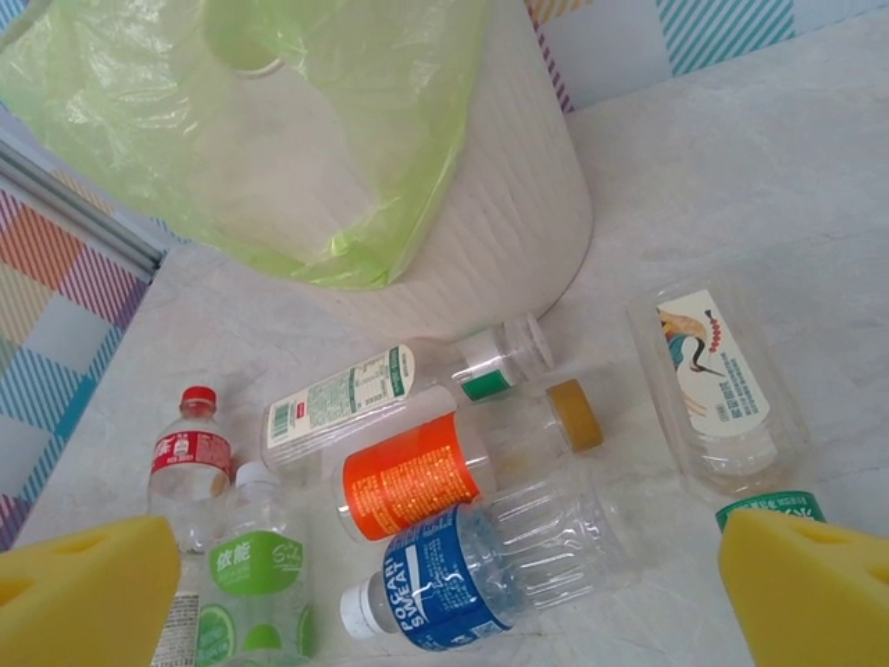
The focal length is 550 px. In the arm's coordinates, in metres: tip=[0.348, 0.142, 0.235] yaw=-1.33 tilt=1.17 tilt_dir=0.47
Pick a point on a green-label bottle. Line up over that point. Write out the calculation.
Green-label bottle: pixel (256, 584)
Going straight down, the gripper lands: below the picture
Gap right in the picture ≈ -0.228 m
Gap up in the picture ≈ 0.055 m
Picture right, in the arm's axes = (cos(yaw), sin(yaw)) = (cos(-1.33), sin(-1.33)) = (0.238, -0.971)
Picture up, in the arm's axes = (-sin(yaw), cos(yaw)) = (0.971, 0.238)
Move = gap right * picture right + gap up * picture up = -0.228 * (0.238, -0.971) + 0.055 * (0.971, 0.238) = (-0.001, 0.234) m
New position = tip + move = (0.348, 0.142) + (-0.001, 0.234) = (0.347, 0.376) m
Length of the move = sqrt((-0.001)^2 + 0.234^2) = 0.234 m
Lined up before the move (within 0.02 m)? 0.234 >= 0.02, so no
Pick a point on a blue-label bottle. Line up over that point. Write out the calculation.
Blue-label bottle: pixel (472, 570)
Going straight down, the gripper lands: below the picture
Gap right in the picture ≈ -0.076 m
Gap up in the picture ≈ 0.042 m
Picture right, in the arm's axes = (cos(yaw), sin(yaw)) = (cos(-1.33), sin(-1.33)) = (0.238, -0.971)
Picture up, in the arm's axes = (-sin(yaw), cos(yaw)) = (0.971, 0.238)
Move = gap right * picture right + gap up * picture up = -0.076 * (0.238, -0.971) + 0.042 * (0.971, 0.238) = (0.023, 0.084) m
New position = tip + move = (0.348, 0.142) + (0.023, 0.084) = (0.371, 0.226) m
Length of the move = sqrt(0.023^2 + 0.084^2) = 0.087 m
Lined up before the move (within 0.02 m)? 0.087 >= 0.02, so no
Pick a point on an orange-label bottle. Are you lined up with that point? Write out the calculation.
Orange-label bottle: pixel (417, 480)
Going straight down, the gripper lands: below the picture
Gap right in the picture ≈ -0.108 m
Gap up in the picture ≈ 0.094 m
Picture right, in the arm's axes = (cos(yaw), sin(yaw)) = (cos(-1.33), sin(-1.33)) = (0.238, -0.971)
Picture up, in the arm's axes = (-sin(yaw), cos(yaw)) = (0.971, 0.238)
Move = gap right * picture right + gap up * picture up = -0.108 * (0.238, -0.971) + 0.094 * (0.971, 0.238) = (0.066, 0.127) m
New position = tip + move = (0.348, 0.142) + (0.066, 0.127) = (0.414, 0.269) m
Length of the move = sqrt(0.066^2 + 0.127^2) = 0.143 m
Lined up (within 0.02 m)? 0.143 >= 0.02, so no
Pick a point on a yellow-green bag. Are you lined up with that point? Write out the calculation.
Yellow-green bag: pixel (346, 124)
Going straight down, the gripper lands: below the picture
Gap right in the picture ≈ -0.049 m
Gap up in the picture ≈ 0.181 m
Picture right, in the arm's axes = (cos(yaw), sin(yaw)) = (cos(-1.33), sin(-1.33)) = (0.238, -0.971)
Picture up, in the arm's axes = (-sin(yaw), cos(yaw)) = (0.971, 0.238)
Move = gap right * picture right + gap up * picture up = -0.049 * (0.238, -0.971) + 0.181 * (0.971, 0.238) = (0.164, 0.091) m
New position = tip + move = (0.348, 0.142) + (0.164, 0.091) = (0.512, 0.233) m
Length of the move = sqrt(0.164^2 + 0.091^2) = 0.188 m
Lined up (within 0.02 m)? 0.188 >= 0.02, so no
